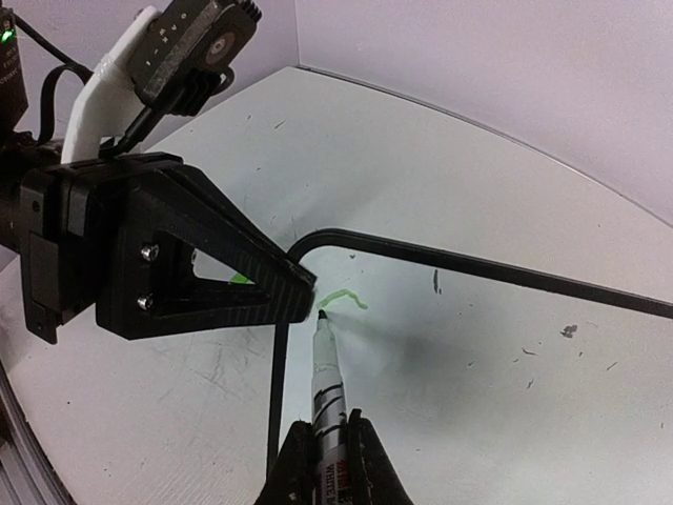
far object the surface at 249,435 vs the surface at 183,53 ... the surface at 249,435
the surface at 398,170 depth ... 46 cm
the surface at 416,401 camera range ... 14 cm
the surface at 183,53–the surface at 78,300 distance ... 10 cm
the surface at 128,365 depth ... 30 cm
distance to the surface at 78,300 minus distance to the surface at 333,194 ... -33 cm
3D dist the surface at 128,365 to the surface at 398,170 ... 39 cm
